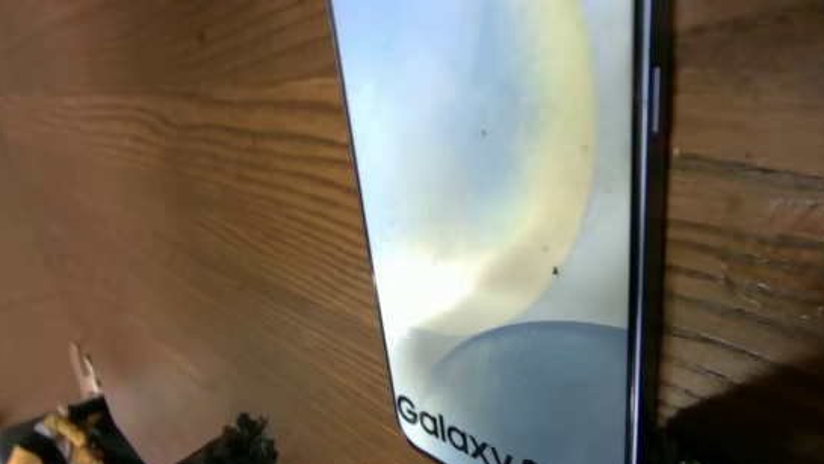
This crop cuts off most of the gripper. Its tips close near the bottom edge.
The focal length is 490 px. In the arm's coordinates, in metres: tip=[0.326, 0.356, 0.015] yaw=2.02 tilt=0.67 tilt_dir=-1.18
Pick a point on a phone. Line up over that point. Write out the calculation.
Phone: pixel (507, 89)
Going straight down, the gripper lands at: (521, 407)
Gap right in the image ≈ -0.007 m
Gap up in the image ≈ 0.066 m
Image right, in the arm's axes = (cos(yaw), sin(yaw)) = (cos(2.02), sin(2.02)) = (-0.434, 0.901)
Image up, in the arm's axes = (-sin(yaw), cos(yaw)) = (-0.901, -0.434)
Move = gap right × image right + gap up × image up = -0.007 × (-0.434, 0.901) + 0.066 × (-0.901, -0.434) = (-0.056, -0.035) m
Target = tip + move = (0.326, 0.356) + (-0.056, -0.035) = (0.270, 0.321) m
Distance to move = √((-0.056)² + (-0.035)²) = 0.066 m
Lined up before the move (within 0.02 m)? 0.066 ≥ 0.02, so no
